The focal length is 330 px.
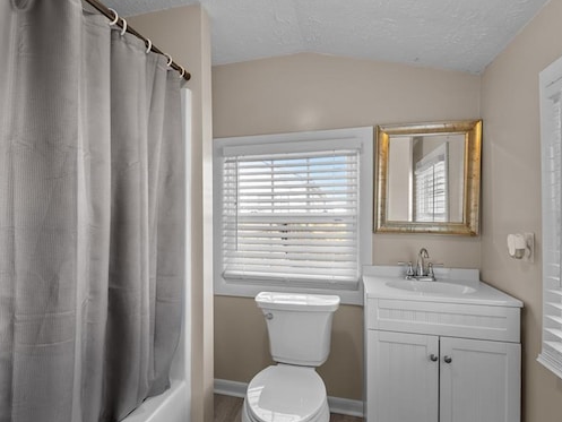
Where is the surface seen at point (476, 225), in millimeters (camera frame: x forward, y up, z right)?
(2115, -94, 1198)

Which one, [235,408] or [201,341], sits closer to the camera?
[201,341]

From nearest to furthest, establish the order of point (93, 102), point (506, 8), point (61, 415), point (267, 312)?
point (61, 415) → point (93, 102) → point (506, 8) → point (267, 312)

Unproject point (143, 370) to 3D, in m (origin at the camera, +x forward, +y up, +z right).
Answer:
(1.34, -0.67, -0.58)

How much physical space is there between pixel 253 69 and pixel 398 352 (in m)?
2.09

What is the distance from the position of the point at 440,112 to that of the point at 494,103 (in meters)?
0.31

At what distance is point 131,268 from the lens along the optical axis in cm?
126

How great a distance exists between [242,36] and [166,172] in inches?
44.1

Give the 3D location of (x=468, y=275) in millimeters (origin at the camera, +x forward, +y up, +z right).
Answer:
(2152, -410, 1178)

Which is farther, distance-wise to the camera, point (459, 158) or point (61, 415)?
point (459, 158)

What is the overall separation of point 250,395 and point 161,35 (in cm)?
197

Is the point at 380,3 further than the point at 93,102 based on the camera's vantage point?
Yes

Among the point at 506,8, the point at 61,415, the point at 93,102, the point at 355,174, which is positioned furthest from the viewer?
the point at 355,174

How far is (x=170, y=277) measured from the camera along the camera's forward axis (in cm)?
154

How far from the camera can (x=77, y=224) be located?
98cm

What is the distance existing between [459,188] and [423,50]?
86 cm

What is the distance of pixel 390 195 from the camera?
227cm

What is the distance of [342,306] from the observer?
229 cm

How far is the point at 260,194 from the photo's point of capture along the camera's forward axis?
2.43m

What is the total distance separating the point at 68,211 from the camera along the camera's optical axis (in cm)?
96

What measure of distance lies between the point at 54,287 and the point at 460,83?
2435 millimetres

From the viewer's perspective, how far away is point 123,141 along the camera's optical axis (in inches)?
50.1

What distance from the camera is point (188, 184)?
176cm
